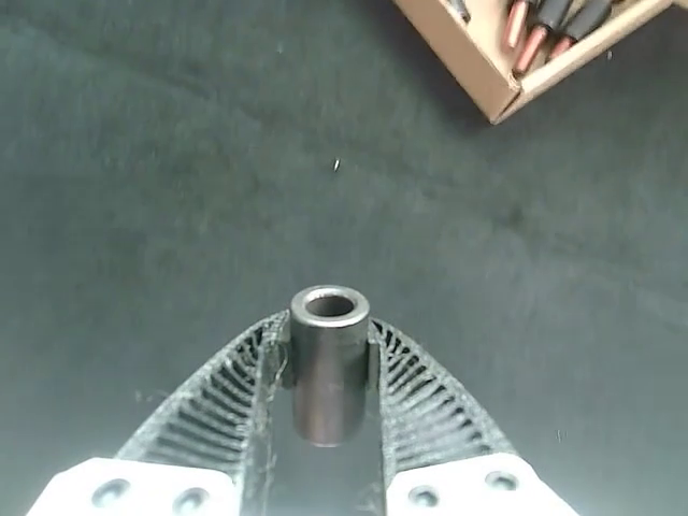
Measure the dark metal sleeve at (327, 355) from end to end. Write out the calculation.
Actual span ≈ 4.2 cm
Endpoints: (319, 445), (334, 286)
Span in the image = √((334 − 319)² + (445 − 286)²) = 160 px
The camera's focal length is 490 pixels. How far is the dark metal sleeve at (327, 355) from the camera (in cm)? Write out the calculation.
Depth = focal length × actual span / span in the image = 490 × 4.2 / 160 = 12.9 cm
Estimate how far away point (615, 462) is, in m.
0.26
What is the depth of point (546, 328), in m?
0.28
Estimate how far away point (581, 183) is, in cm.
29.8
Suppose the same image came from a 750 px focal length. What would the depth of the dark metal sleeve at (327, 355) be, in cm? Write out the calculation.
Depth = focal length × actual span / span in the image = 750 × 4.2 / 160 = 19.7 cm
